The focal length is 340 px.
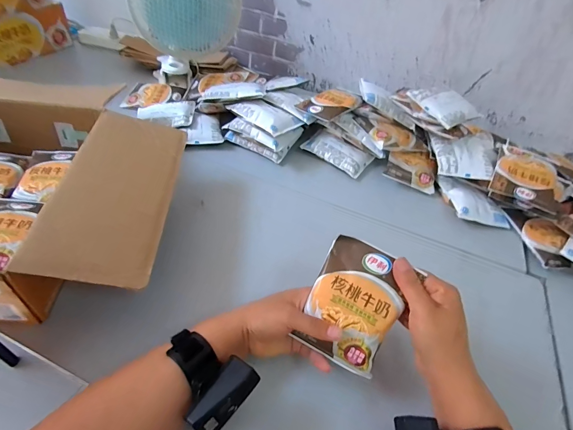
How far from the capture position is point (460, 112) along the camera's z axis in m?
0.621

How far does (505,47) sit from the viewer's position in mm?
719

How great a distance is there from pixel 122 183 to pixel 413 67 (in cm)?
68.9

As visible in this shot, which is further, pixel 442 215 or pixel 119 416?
pixel 442 215

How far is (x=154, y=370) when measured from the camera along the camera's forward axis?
320 mm

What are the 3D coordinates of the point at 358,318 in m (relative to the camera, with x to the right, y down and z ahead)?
(0.075, 0.109, 0.363)

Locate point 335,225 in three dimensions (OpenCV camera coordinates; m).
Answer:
(0.082, 0.018, 0.586)

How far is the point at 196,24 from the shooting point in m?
0.691

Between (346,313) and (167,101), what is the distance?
0.589 meters

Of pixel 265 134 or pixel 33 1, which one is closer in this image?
pixel 265 134

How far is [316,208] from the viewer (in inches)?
23.62

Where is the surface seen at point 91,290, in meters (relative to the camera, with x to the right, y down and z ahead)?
(-0.264, 0.102, 0.443)

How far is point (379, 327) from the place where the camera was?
360mm

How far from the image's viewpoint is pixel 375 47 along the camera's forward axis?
2.609 feet

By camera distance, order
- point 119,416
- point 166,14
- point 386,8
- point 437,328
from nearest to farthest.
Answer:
point 119,416, point 437,328, point 166,14, point 386,8

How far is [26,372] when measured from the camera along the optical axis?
1.064 meters

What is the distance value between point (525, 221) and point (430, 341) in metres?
0.411

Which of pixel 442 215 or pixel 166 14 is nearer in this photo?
pixel 442 215

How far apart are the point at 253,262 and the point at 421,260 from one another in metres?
0.265

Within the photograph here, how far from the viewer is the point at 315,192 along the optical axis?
2.048ft

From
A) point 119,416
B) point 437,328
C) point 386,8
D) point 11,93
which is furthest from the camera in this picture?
point 386,8

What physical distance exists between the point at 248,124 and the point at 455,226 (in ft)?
1.334

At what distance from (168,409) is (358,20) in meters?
0.813
